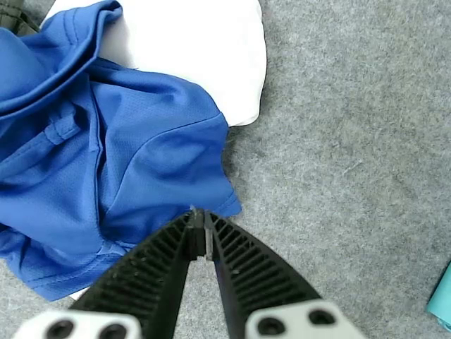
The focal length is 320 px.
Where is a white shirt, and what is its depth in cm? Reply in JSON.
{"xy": [196, 49], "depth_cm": 20.9}
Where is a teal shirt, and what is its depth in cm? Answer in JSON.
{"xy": [441, 299], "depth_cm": 27.0}
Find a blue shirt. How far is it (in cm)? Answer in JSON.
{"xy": [106, 162], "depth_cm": 18.5}
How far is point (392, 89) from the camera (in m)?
0.259
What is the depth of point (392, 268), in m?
0.278
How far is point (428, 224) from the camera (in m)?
0.272
